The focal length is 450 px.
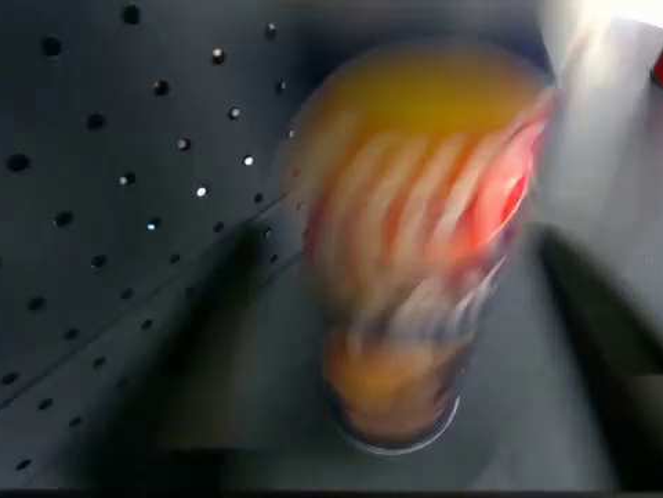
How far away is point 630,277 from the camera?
0.255 meters

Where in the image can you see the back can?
[408, 237]

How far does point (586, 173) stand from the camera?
0.317 metres

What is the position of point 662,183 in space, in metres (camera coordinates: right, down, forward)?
(0.241, -0.048, 0.303)

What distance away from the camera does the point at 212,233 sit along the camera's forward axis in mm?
234

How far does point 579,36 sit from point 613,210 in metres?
0.257

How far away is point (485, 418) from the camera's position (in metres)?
0.212

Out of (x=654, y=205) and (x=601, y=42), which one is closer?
(x=654, y=205)

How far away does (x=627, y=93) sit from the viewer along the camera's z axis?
0.379 meters

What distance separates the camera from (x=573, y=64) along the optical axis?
1.357 feet

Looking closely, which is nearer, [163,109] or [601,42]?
[163,109]

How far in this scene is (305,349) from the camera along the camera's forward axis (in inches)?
9.78

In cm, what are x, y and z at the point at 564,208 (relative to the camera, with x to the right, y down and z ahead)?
(16.3, -2.8, 29.7)

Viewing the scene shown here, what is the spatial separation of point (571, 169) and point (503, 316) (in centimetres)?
14.8

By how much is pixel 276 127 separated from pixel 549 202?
0.196 m

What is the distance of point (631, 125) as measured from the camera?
349 millimetres

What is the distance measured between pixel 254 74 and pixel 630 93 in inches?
13.88

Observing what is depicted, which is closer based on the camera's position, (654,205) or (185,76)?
(185,76)
